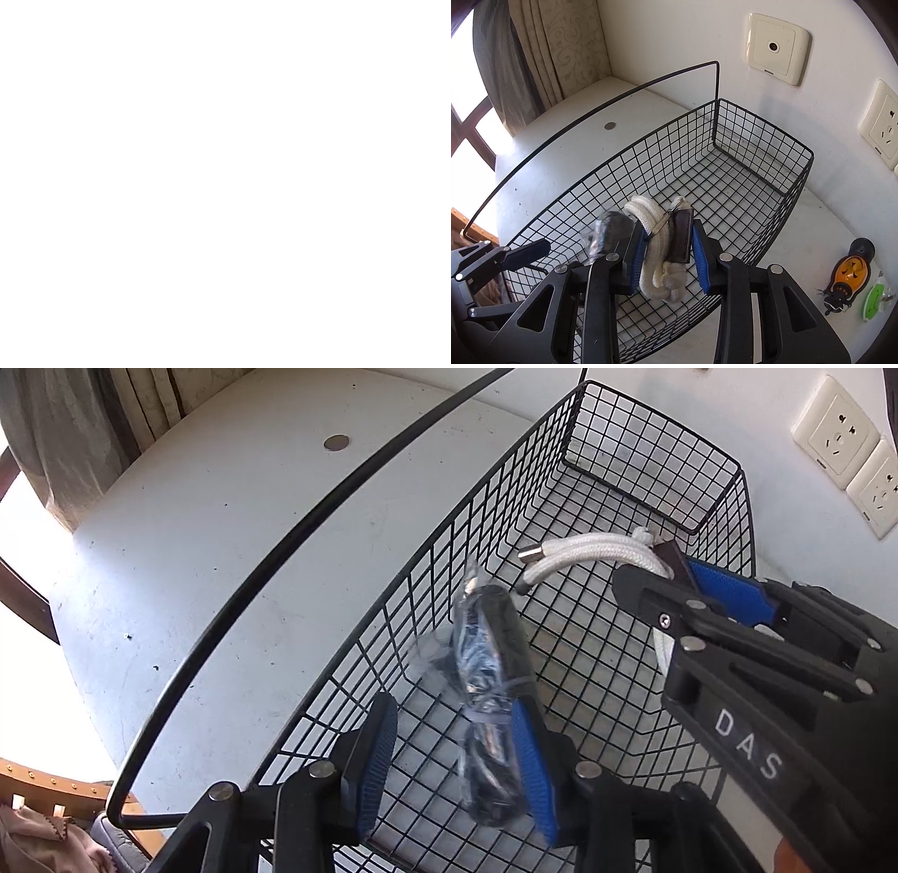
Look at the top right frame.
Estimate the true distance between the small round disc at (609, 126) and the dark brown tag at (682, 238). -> 30.4 cm
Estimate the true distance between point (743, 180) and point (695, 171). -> 7.5 cm
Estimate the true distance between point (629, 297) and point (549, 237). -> 15.2 cm
